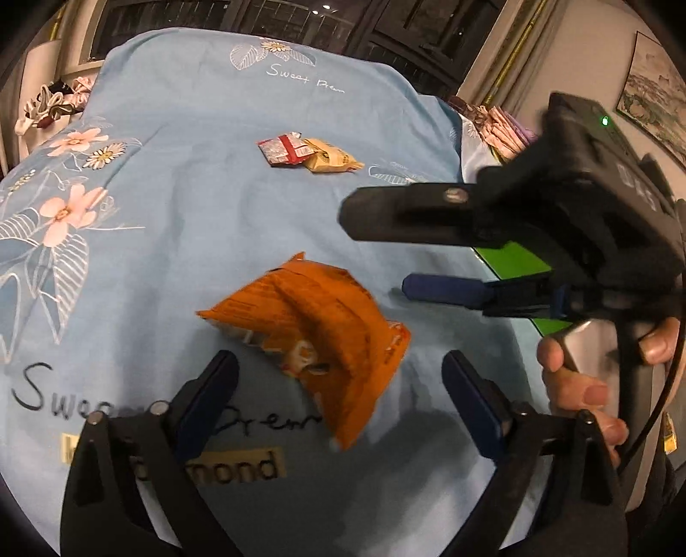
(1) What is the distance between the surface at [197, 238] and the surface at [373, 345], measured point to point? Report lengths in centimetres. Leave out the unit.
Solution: 14.2
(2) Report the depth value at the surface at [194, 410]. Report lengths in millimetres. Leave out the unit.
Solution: 67
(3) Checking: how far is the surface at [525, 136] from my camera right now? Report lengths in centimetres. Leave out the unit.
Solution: 66.9
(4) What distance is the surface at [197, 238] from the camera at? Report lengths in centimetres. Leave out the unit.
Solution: 16.5
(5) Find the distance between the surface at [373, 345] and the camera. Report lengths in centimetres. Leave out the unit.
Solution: 10.4
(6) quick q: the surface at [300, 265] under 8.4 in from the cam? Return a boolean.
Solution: True
